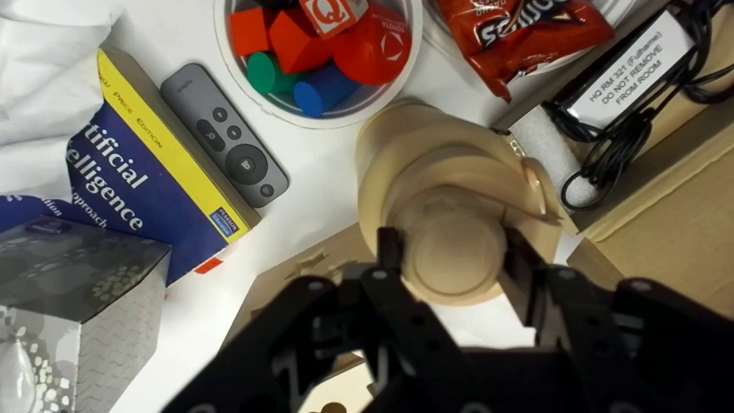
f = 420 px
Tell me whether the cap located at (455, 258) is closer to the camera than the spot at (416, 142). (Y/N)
Y

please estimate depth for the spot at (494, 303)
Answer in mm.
457 mm

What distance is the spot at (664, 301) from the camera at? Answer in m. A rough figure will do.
0.11 m

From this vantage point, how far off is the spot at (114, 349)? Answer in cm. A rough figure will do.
30 cm

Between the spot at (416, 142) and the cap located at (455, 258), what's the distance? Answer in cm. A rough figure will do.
7 cm

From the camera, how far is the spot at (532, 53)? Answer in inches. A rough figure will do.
14 in

